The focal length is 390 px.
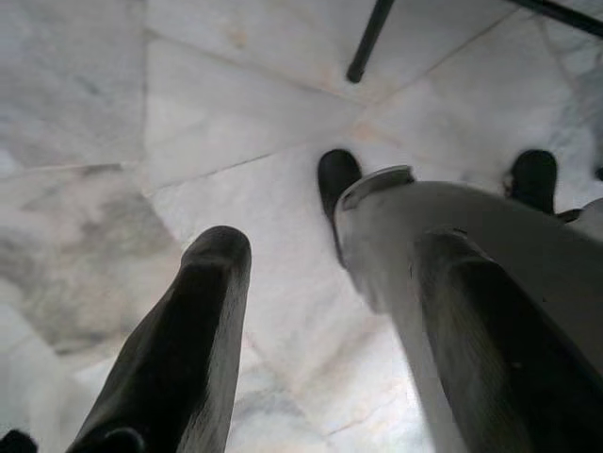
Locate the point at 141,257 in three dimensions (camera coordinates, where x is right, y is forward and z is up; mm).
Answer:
(-267, 628, -51)

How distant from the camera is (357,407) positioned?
670 millimetres

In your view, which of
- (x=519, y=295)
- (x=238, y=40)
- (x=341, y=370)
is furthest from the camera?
(x=341, y=370)

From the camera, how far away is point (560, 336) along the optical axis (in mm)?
64

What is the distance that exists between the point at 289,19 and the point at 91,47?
29.6 cm

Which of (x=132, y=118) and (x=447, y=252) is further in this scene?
(x=132, y=118)

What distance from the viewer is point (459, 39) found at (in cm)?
55.8

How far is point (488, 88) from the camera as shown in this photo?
0.57m

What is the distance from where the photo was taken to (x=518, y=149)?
1.939ft

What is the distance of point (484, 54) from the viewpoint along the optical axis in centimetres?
56.3

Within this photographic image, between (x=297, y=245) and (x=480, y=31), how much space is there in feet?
1.36

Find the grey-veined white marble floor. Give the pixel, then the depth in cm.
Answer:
(112, 142), 59.4 cm

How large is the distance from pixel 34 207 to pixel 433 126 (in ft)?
2.10

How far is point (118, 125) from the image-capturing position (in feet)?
1.93

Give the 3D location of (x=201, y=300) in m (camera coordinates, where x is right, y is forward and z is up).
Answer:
(-0.018, 0.068, -0.013)

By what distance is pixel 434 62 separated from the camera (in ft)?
1.85

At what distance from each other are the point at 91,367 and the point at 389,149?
2.043 feet
